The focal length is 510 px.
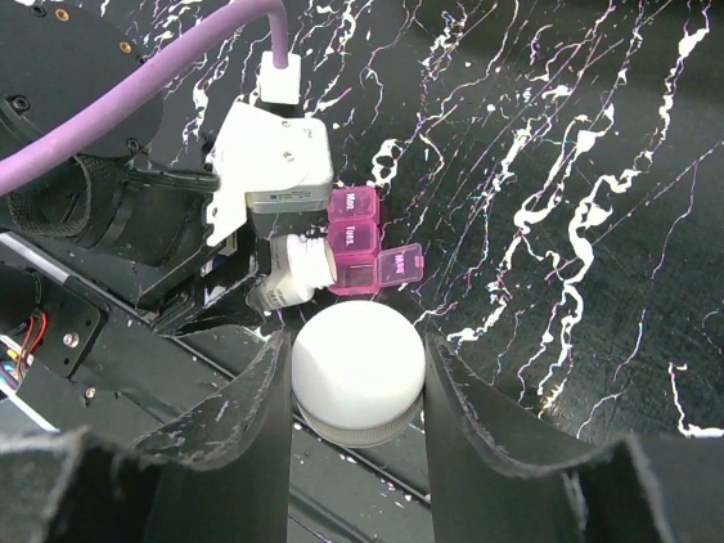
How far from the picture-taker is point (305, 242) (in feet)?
1.185

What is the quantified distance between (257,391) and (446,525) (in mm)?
46

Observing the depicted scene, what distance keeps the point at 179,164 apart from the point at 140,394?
22.1 cm

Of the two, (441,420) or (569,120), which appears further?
(569,120)

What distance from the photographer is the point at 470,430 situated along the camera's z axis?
0.273 feet

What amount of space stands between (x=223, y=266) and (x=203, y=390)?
18.5 centimetres

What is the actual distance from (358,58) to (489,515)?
45.9 centimetres

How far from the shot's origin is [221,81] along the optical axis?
1.665 ft

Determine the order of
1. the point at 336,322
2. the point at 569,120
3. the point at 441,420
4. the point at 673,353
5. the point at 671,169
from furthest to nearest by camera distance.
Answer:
the point at 569,120 > the point at 671,169 > the point at 673,353 > the point at 336,322 > the point at 441,420

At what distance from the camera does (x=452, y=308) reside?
38.2 cm

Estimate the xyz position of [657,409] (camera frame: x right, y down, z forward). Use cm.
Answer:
(19.5, 9.1, 32.5)

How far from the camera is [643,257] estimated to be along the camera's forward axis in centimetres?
35.1

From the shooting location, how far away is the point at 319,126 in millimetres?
250

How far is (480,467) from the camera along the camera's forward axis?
0.071m

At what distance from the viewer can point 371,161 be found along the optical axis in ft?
1.424

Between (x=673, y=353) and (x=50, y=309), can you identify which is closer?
(x=673, y=353)

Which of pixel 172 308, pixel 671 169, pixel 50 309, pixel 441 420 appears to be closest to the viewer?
pixel 441 420

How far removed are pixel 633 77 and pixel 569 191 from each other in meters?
0.105

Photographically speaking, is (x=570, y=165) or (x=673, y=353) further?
(x=570, y=165)

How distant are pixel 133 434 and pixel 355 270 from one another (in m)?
0.238

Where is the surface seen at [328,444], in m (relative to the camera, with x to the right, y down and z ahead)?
(-0.026, 0.132, 0.385)

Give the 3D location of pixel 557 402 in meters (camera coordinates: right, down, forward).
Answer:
(0.135, 0.090, 0.344)

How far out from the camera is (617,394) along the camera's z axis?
0.334 meters
